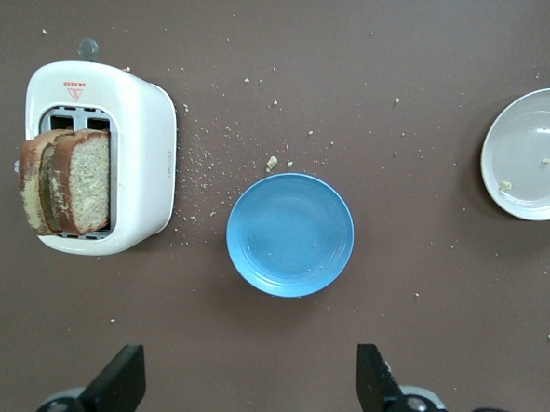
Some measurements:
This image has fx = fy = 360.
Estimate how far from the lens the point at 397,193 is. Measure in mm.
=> 573 millimetres
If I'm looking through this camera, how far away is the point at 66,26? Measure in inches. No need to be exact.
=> 21 inches
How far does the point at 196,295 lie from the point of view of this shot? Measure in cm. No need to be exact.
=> 60 centimetres
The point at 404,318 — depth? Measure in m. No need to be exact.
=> 0.60 metres
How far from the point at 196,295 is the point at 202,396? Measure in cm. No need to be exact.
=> 19 centimetres
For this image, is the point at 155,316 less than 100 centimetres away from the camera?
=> yes
